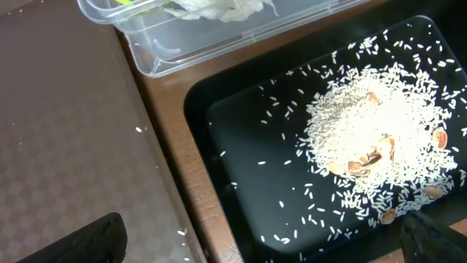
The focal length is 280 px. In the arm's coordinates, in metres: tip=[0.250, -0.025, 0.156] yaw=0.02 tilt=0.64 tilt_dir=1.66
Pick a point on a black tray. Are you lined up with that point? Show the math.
Black tray: at (224, 99)
Going straight down, the gripper lands at: (268, 210)
Error right in the image ≈ -0.043 m
Error up in the image ≈ 0.105 m
Image right, in the arm's axes = (cos(yaw), sin(yaw)) = (cos(0.02), sin(0.02)) = (1.000, 0.020)
Image up, in the arm's axes = (-sin(yaw), cos(yaw)) = (-0.020, 1.000)
Move = error right × image right + error up × image up = -0.043 × (1.000, 0.020) + 0.105 × (-0.020, 1.000) = (-0.045, 0.104) m
Target = tip + move = (0.250, -0.025) + (-0.045, 0.104) = (0.205, 0.079) m
Distance to move = √((-0.045)² + 0.104²) = 0.113 m
Lined up (within 0.02 m)? 0.113 ≥ 0.02, so no
